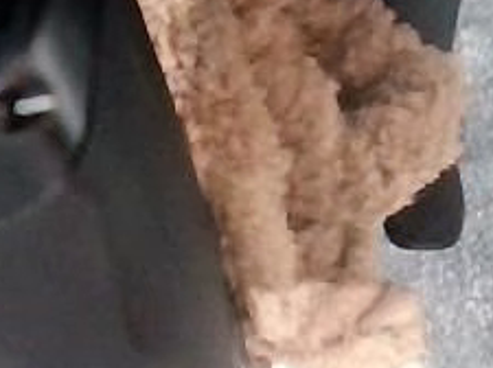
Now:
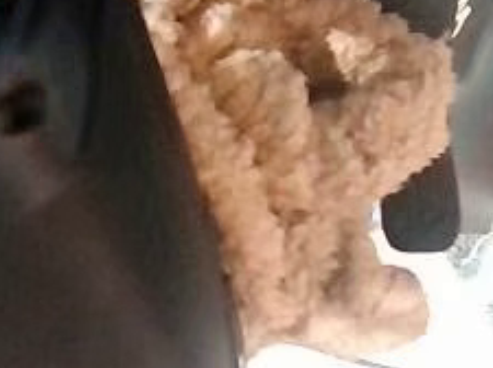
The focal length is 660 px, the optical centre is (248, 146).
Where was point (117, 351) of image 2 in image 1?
on the gripper
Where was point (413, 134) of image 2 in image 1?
moved
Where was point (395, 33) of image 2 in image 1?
moved
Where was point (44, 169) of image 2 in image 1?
on the gripper
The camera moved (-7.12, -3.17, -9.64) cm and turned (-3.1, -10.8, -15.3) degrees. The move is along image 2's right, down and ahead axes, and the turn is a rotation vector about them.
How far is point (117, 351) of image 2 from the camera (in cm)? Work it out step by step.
Same point in image 1: it moves with the camera, so can't triangulate
Estimated depth ≈ 8.2 cm
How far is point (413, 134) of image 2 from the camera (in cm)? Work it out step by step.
Same point in image 1: it moved, so can't triangulate
Estimated depth ≈ 10.4 cm
